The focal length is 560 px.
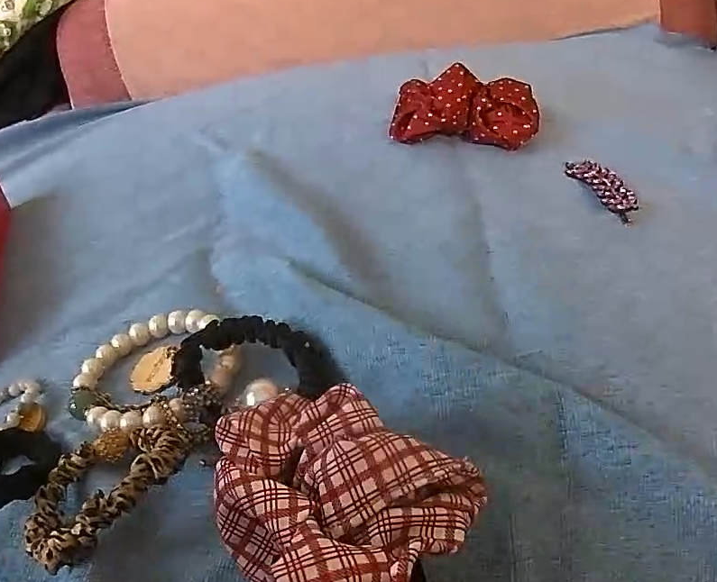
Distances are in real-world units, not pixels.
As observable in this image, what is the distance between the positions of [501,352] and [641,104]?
29.2 centimetres

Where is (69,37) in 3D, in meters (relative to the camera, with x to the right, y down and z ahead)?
(-0.346, -0.343, 0.580)

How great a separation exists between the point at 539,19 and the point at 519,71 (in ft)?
0.582

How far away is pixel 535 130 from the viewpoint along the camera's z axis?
30.2 cm

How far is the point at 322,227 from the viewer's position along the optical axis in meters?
0.268

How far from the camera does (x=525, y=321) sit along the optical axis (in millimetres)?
200

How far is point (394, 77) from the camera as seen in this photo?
0.455 m

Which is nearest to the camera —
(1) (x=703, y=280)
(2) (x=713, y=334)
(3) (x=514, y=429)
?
(3) (x=514, y=429)

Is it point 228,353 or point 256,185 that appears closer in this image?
point 228,353

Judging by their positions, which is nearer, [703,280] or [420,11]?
[703,280]

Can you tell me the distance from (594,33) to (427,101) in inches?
14.45

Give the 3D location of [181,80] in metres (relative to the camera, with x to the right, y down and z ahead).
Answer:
(-0.196, -0.253, 0.590)

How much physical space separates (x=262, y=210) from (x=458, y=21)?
401 millimetres

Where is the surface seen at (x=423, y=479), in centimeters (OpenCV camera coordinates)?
(1.4, 3.9, 10.9)

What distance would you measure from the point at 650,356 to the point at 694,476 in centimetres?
5.7

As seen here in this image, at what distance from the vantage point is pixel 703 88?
1.268 ft

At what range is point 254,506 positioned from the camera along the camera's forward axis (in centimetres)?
10.5

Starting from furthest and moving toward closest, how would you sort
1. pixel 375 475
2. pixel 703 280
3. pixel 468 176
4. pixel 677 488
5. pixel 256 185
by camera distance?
pixel 256 185
pixel 468 176
pixel 703 280
pixel 677 488
pixel 375 475

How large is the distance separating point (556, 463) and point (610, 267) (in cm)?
10.7

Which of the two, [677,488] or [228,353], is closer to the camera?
[677,488]

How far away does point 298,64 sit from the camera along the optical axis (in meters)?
0.579

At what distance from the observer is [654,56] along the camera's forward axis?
0.459 metres

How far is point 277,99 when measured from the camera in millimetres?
456
